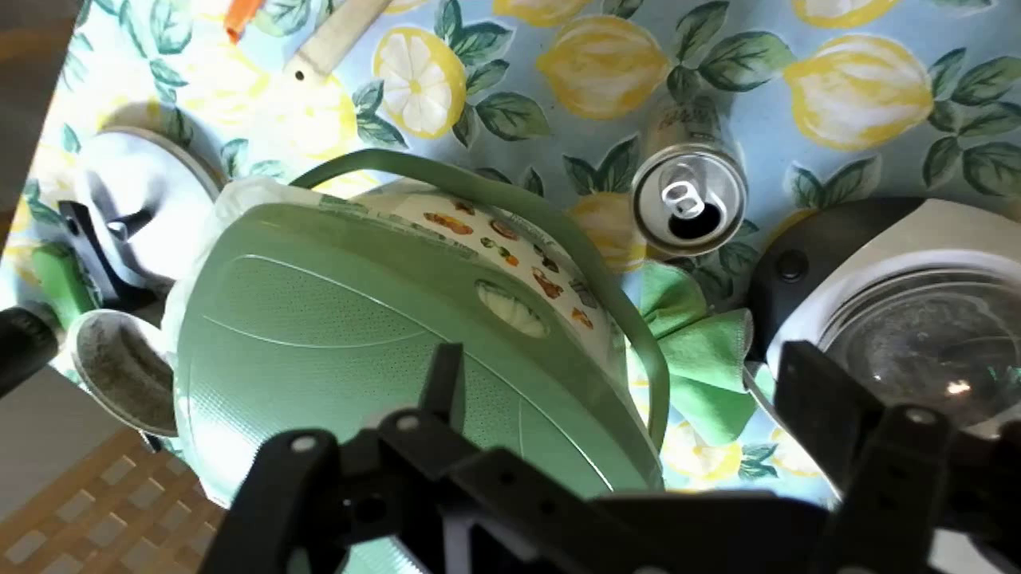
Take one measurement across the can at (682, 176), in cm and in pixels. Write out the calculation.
Real span ≈ 4.9 cm
Edges: (635, 176), (744, 176)
Span in the image = 744 - 635 = 109 px
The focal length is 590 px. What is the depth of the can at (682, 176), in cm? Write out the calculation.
Depth = focal length * real span / span in the image = 590 * 4.9 / 109 = 26.5 cm
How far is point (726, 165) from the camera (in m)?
0.266
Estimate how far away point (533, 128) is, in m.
0.425
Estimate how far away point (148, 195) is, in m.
0.538
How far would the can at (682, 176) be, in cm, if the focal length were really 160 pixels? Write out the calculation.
Depth = focal length * real span / span in the image = 160 * 4.9 / 109 = 7.2 cm
